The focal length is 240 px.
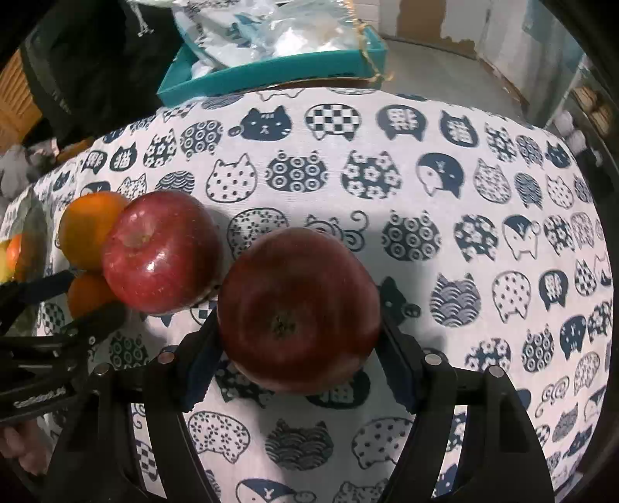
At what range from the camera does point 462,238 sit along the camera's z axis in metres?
0.14

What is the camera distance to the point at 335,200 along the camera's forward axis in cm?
15.1

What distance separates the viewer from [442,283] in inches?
5.11

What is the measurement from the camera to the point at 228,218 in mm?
157

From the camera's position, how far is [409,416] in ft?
0.34

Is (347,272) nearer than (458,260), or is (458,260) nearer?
(347,272)

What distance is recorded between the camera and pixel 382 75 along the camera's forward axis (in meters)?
0.27

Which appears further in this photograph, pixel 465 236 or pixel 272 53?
pixel 272 53

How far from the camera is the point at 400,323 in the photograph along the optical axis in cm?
12.7

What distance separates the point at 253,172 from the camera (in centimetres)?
15.9

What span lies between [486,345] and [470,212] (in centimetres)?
9.3

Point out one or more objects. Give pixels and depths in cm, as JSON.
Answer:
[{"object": "dark apple", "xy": [298, 310], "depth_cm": 7.3}]

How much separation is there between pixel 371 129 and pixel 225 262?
0.14 m

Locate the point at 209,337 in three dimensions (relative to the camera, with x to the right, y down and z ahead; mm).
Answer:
(-35, 34, 84)

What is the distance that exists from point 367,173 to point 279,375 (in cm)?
13.4

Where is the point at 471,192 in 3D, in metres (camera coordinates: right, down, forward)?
(0.127, -0.043, 0.139)

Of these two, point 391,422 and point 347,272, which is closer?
point 347,272

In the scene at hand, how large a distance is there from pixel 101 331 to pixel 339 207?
0.17 m
